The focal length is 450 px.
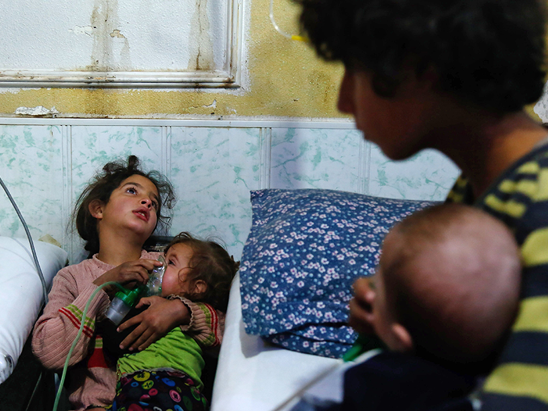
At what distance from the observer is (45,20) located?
1613 millimetres

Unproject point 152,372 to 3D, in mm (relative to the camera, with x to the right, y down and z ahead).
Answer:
(-308, 424, 1147)

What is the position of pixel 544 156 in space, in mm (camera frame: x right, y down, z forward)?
(311, -56, 509)

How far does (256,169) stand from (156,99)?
0.45 metres

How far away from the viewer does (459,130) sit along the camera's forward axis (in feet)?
1.97

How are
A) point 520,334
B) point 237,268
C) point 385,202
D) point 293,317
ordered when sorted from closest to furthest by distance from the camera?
point 520,334
point 293,317
point 385,202
point 237,268

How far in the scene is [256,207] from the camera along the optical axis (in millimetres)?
1383

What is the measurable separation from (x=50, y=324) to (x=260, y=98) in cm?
98

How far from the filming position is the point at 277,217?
47.1 inches

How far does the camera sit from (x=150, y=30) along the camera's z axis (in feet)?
5.24

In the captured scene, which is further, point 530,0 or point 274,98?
point 274,98

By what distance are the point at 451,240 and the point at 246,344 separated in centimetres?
62

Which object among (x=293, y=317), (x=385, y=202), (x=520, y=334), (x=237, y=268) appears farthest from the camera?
(x=237, y=268)

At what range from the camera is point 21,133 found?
64.1 inches

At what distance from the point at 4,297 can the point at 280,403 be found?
809mm

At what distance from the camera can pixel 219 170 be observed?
1629 millimetres

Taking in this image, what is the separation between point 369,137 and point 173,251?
0.95 metres

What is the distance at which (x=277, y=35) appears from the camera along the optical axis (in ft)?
5.21

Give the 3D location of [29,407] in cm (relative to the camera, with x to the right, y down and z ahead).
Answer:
(-75, 62, 140)

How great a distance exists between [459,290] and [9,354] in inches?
39.9

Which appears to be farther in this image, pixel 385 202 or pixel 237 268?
pixel 237 268

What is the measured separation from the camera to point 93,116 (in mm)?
1643
